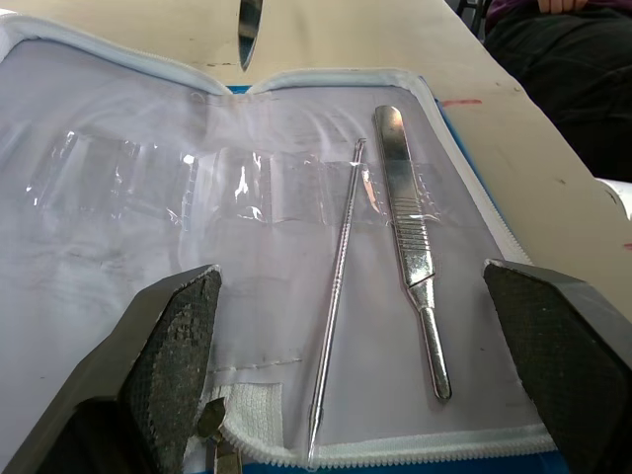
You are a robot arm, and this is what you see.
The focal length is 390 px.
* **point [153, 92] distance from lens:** 5.9 inches.
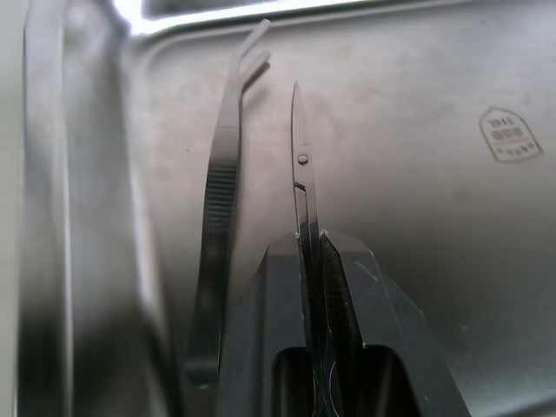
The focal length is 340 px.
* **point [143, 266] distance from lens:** 4.0 inches.
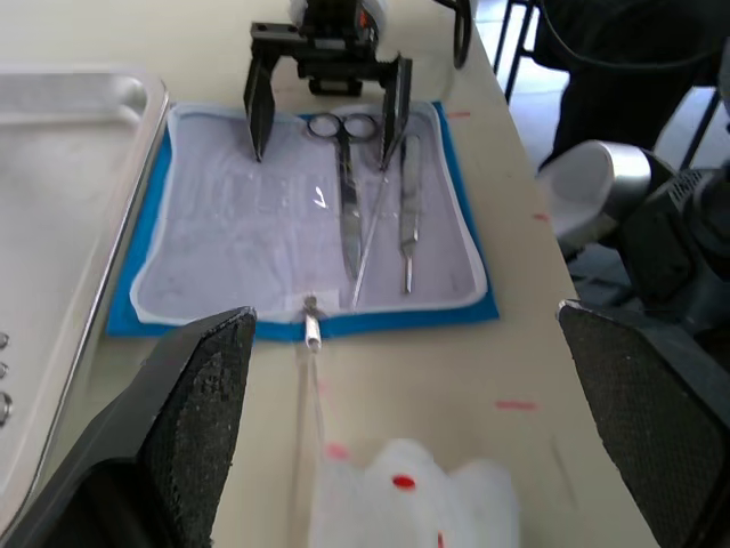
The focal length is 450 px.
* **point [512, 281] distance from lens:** 8.9 inches.
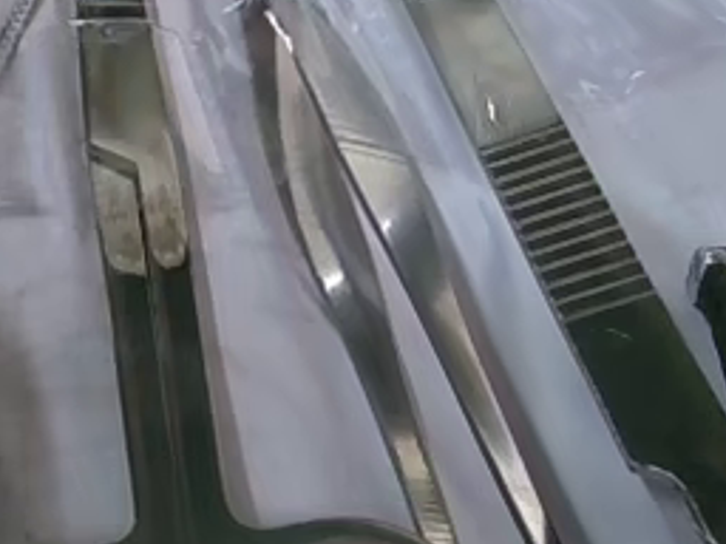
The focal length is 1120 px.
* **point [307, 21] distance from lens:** 4.9 inches.
